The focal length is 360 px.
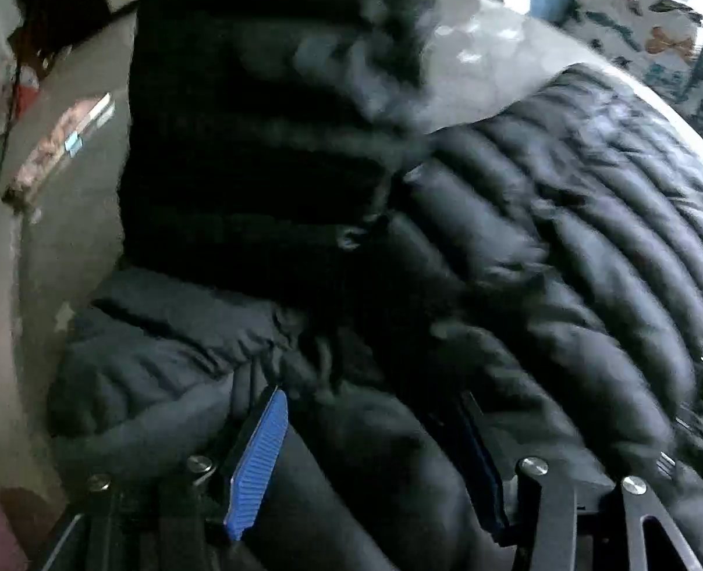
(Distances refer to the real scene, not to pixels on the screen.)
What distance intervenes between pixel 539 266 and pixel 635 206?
0.288 ft

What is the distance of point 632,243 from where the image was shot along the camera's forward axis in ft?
0.46

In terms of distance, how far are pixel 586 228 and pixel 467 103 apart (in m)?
0.19

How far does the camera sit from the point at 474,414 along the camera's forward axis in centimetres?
9.1

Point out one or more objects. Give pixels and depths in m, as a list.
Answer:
- black puffer jacket (596, 271): 0.133 m

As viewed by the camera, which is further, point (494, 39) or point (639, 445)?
point (494, 39)

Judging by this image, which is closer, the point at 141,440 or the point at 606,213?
the point at 141,440

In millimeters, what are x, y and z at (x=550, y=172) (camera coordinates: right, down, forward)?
(109, -63, 168)

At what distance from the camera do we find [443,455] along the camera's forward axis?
0.11 meters

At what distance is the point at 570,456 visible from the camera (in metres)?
0.10

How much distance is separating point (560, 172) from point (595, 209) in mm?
30

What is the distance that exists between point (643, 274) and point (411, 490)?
0.15m

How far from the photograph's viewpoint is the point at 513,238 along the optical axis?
5.88 inches

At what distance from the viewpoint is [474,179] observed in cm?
16.6

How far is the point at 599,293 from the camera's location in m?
0.13

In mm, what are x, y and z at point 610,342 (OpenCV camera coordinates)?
(106, 23, 118)

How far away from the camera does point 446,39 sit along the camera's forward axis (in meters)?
0.31

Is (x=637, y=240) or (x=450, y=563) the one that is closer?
(x=450, y=563)
